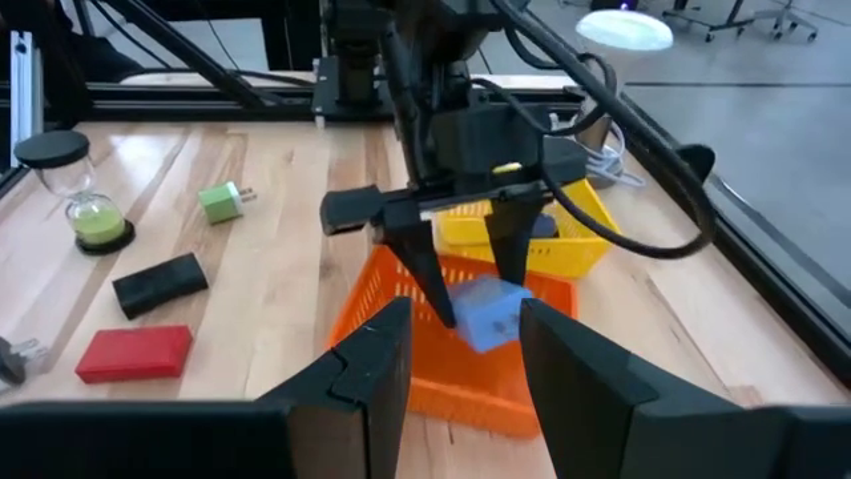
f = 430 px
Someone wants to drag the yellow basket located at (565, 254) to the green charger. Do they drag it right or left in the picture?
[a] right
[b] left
b
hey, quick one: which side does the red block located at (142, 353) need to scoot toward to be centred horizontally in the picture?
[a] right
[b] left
a
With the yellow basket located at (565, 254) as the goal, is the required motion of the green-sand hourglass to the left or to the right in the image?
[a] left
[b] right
b
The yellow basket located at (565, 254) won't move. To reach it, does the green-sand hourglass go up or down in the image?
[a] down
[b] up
a
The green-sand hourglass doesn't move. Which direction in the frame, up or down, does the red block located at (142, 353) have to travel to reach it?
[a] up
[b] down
a
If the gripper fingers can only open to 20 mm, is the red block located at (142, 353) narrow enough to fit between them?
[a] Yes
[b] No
b
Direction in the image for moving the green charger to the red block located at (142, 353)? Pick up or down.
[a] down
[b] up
a
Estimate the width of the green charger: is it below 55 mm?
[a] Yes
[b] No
a
